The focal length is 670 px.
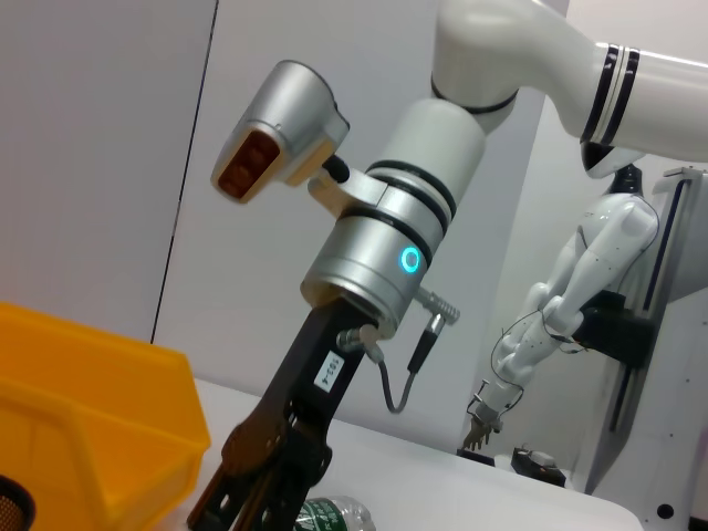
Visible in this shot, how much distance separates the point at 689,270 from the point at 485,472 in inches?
56.98

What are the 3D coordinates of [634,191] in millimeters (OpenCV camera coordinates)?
(841, -225, 1992)

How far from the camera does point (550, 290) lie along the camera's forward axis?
2.100 meters

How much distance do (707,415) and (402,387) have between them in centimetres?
152.5

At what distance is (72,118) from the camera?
604mm

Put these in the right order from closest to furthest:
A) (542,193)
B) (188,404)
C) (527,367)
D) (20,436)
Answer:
(20,436), (188,404), (527,367), (542,193)

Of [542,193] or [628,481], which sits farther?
[542,193]

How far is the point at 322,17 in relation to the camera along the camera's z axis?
78.9cm

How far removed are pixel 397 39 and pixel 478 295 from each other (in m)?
0.312

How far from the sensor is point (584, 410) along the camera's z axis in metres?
2.304

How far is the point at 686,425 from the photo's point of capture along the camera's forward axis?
197.4 centimetres

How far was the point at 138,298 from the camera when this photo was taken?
0.812 metres

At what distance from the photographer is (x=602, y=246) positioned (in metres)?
1.854

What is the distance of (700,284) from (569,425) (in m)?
0.674

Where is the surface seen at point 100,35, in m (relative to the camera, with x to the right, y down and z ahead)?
(-0.222, -0.210, 0.612)

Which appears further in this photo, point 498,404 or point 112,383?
point 498,404

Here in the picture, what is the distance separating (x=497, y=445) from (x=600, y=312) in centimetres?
67.4

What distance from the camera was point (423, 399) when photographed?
32.03 inches

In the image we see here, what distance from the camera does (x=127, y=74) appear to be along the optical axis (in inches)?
26.26

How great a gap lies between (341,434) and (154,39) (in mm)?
470

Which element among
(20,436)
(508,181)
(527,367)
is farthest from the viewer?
(527,367)

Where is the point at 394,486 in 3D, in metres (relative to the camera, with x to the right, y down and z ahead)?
(0.046, 0.211, 0.657)

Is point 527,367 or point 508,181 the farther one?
point 527,367
